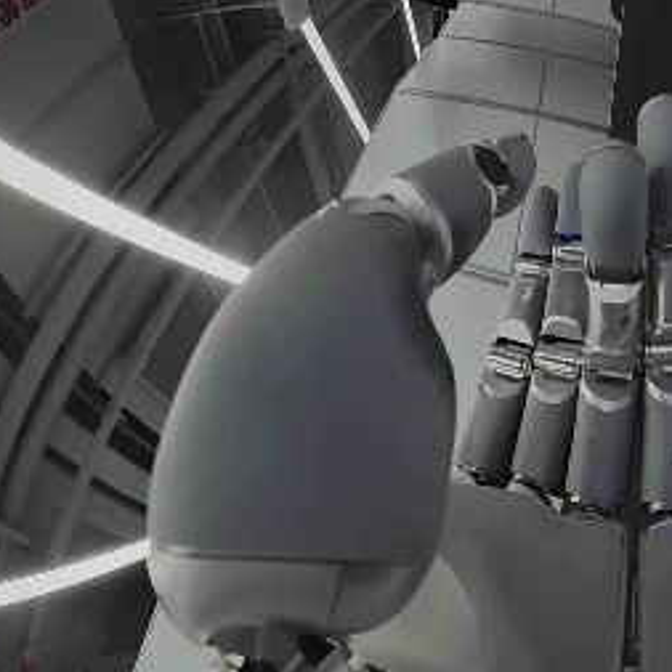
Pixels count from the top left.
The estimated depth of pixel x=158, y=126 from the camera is 201.7 centimetres.
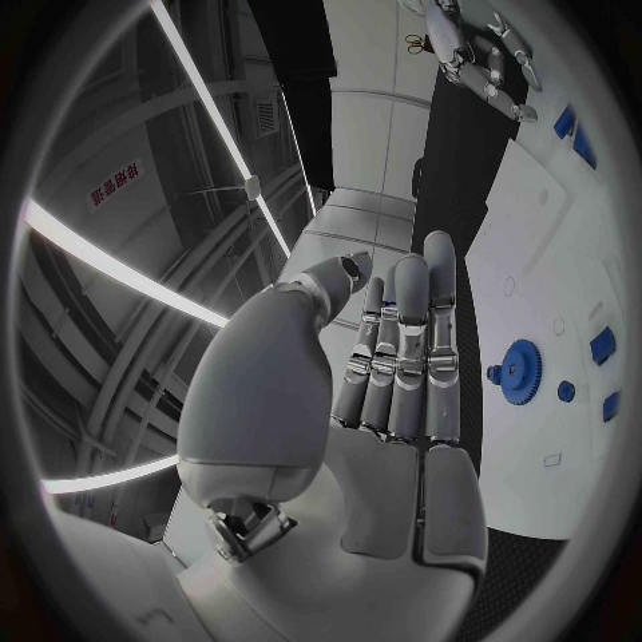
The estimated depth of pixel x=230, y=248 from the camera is 219.4 centimetres.
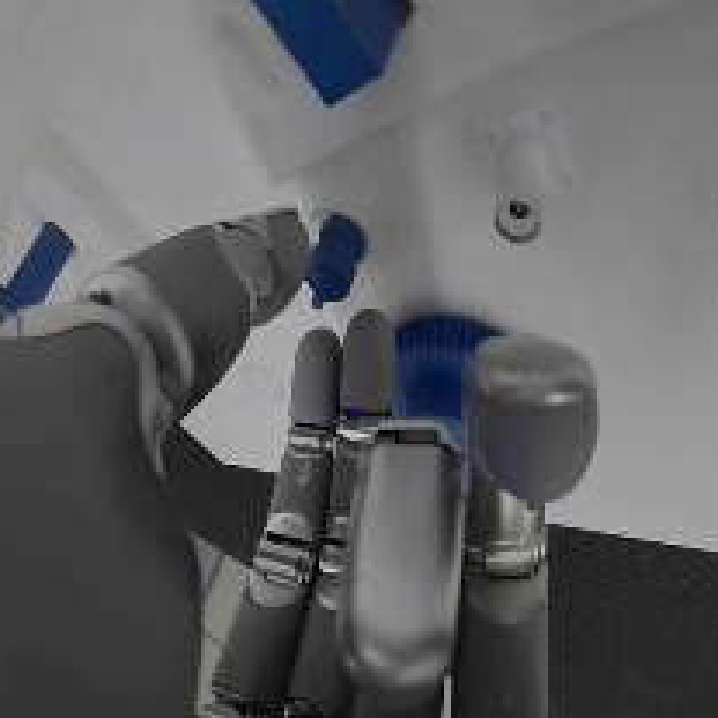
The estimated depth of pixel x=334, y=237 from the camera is 12.2 centimetres.
